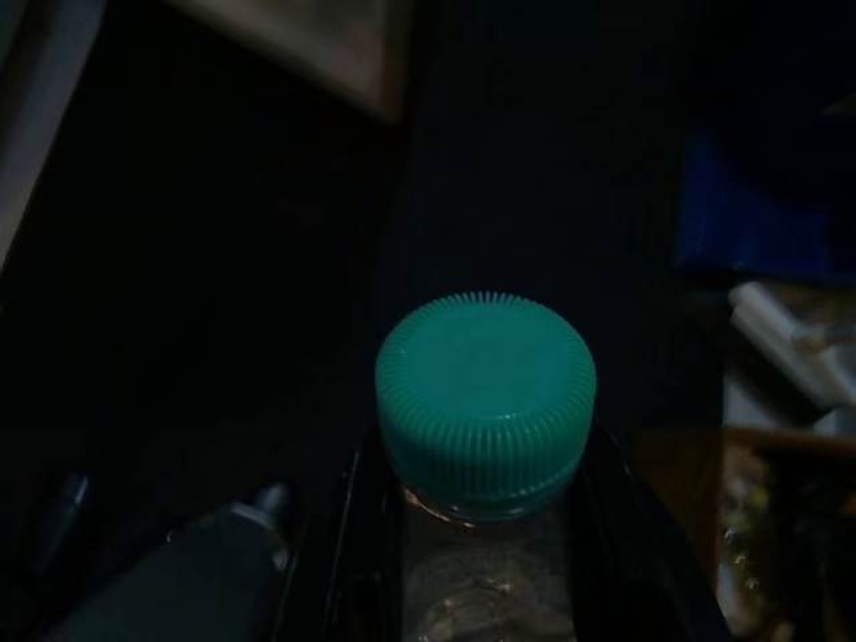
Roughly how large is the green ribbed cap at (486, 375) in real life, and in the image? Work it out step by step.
Actual size ≈ 3.2 cm
Opposite edges: (486, 293), (486, 515)
Apparent size = 515 - 293 = 222 px
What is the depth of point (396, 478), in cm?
7.9
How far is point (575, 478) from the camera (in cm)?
8.0
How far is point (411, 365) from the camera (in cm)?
7.1
